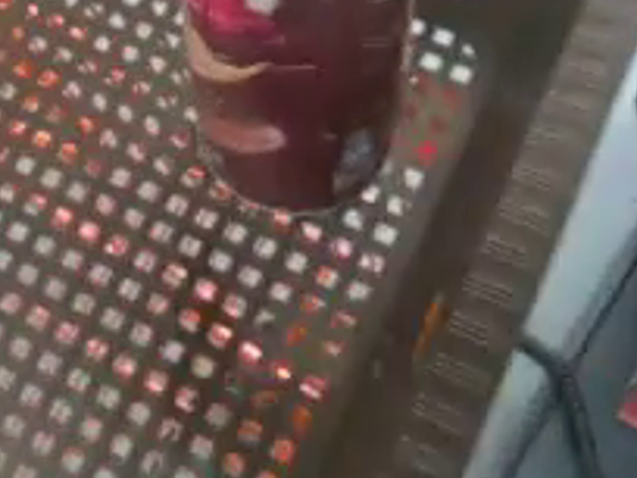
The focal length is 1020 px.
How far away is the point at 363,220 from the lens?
13.13 inches

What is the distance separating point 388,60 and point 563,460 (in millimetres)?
731

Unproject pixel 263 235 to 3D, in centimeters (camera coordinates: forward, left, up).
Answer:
(33.0, 1.8, 0.1)

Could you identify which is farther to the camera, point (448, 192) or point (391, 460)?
point (448, 192)

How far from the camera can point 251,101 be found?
0.257m

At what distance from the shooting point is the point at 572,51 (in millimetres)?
279

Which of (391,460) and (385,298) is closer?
(391,460)

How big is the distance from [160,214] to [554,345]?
0.749 m

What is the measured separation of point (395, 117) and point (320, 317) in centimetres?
7.0

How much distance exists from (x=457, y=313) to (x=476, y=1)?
0.434ft

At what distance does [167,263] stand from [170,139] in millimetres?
43

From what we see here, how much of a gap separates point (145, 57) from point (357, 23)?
0.464ft

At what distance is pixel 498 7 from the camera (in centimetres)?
34.0

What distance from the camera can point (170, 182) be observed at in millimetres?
335

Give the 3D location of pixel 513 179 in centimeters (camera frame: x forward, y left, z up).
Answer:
(26.5, -4.7, 1.5)

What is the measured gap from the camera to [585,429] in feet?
3.031

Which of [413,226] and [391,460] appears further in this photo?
[413,226]

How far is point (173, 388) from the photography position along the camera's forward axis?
314 millimetres

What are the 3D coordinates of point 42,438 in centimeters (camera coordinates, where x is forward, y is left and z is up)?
(30.7, 8.3, -6.0)

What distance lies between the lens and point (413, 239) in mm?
332

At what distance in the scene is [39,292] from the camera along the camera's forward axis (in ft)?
1.054
